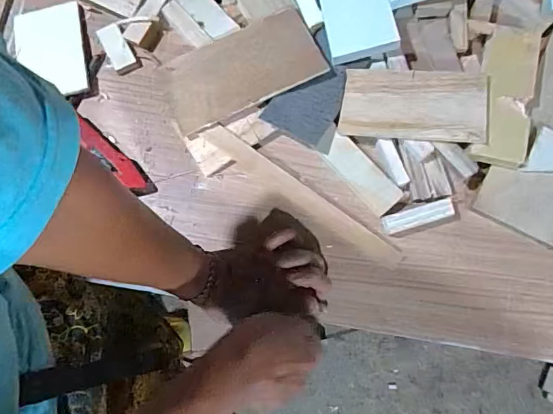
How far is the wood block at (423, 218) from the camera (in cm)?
43.1
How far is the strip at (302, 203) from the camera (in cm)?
44.8
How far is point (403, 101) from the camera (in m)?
0.431
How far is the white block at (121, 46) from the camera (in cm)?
49.5
